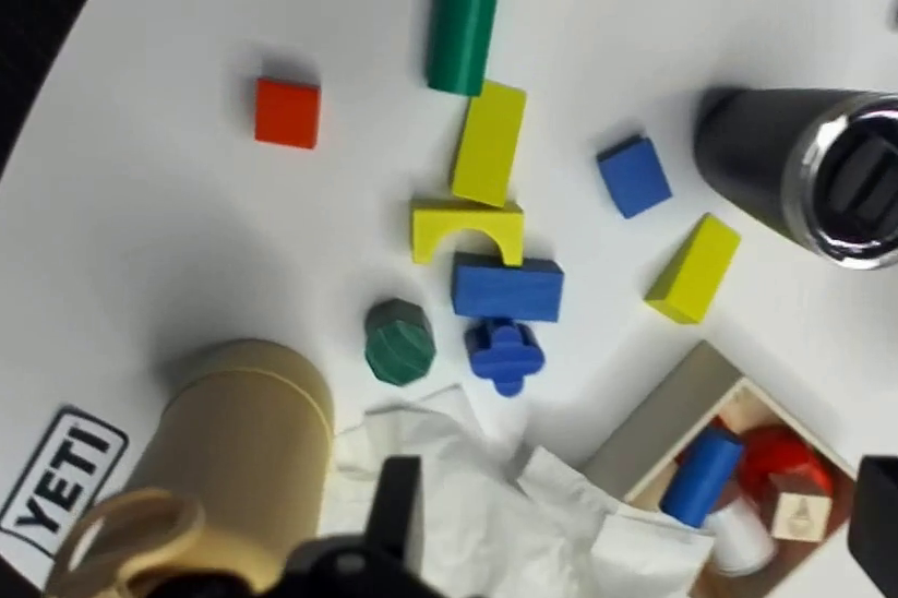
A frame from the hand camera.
Which horizontal direction in the frame leads the red-orange cube @ (287, 112) to the green cylinder?
=> right
I'm curious, is the red-orange cube @ (287, 112) narrower than 8 cm? Answer yes or no.
=> Yes
